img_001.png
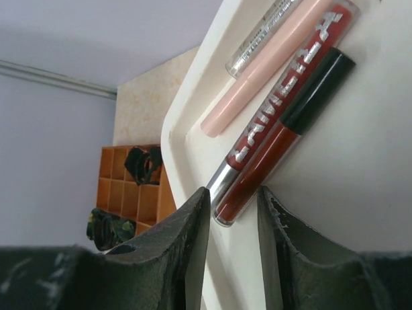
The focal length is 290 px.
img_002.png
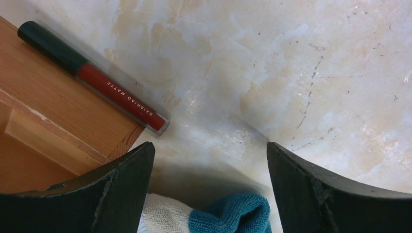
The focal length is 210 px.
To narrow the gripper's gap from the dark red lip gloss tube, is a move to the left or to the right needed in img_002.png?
Left
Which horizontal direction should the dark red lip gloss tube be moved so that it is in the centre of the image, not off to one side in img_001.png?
Left
